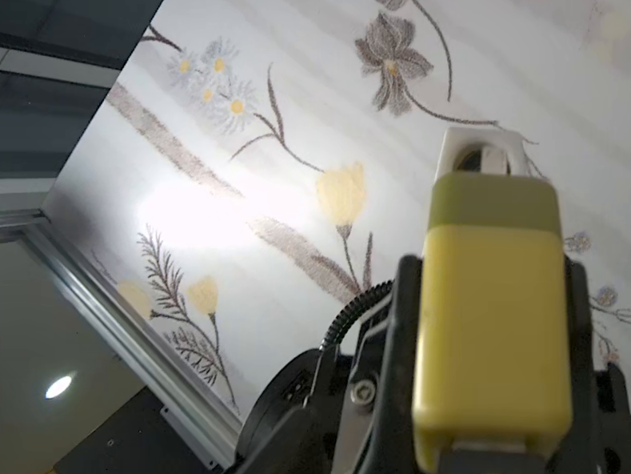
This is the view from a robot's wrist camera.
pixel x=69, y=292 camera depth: 89.0 cm
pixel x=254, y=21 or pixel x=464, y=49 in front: Pixel x=464, y=49
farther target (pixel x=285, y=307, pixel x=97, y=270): Pixel x=97, y=270
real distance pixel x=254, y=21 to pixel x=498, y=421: 72.9 cm
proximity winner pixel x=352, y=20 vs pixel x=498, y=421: Pixel x=498, y=421
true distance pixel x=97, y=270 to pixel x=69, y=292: 4.0 cm
